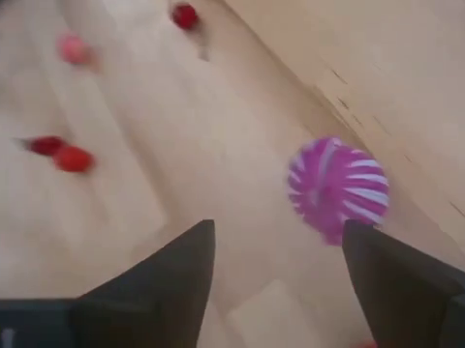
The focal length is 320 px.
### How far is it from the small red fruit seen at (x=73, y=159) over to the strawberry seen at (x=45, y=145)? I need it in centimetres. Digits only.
4.6

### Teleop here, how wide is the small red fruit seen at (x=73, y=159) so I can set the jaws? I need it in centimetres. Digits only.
2.2

